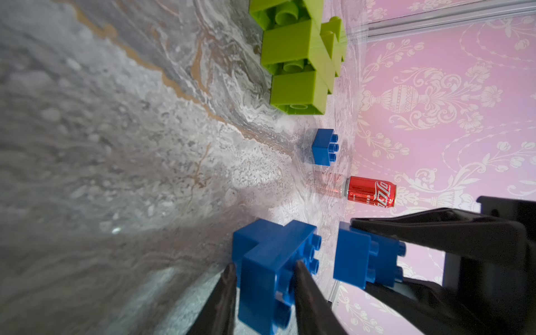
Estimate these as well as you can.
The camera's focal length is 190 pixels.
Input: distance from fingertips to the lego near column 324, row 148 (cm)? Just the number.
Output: 15.9
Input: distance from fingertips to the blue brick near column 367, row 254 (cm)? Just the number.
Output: 6.9
